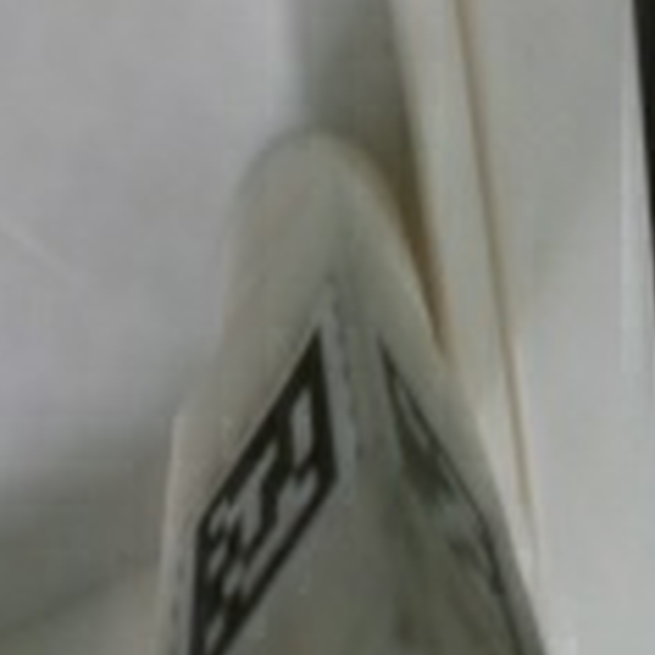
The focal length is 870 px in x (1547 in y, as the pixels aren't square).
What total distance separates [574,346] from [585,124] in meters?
0.018

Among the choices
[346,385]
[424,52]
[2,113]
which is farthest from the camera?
[2,113]

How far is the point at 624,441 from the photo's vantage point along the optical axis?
126 millimetres

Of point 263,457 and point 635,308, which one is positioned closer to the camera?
point 263,457

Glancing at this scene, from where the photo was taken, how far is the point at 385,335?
9.8 centimetres

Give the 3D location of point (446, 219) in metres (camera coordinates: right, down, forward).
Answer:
(0.016, -0.008, 0.117)

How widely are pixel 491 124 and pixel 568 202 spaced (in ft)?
0.041

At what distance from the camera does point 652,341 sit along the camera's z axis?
0.404 ft

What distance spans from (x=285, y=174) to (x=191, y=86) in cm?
1.8

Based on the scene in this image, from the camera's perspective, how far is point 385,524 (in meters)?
0.070

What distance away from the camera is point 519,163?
0.381 feet

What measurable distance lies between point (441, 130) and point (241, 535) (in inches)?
1.76

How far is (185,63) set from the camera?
0.449 feet

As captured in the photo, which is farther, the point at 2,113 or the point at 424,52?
the point at 2,113

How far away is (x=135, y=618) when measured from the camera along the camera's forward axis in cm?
14.8

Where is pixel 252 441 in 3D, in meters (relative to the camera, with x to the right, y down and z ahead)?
(-0.008, 0.007, 0.095)

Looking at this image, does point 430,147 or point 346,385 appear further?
point 430,147

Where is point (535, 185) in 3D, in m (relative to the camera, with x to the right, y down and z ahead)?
(0.028, -0.011, 0.117)

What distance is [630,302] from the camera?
12.2 cm

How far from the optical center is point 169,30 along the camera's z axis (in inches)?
5.33

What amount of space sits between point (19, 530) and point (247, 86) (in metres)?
0.060

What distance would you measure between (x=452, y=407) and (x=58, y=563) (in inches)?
3.04

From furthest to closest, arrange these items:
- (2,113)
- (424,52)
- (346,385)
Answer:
(2,113) > (424,52) > (346,385)
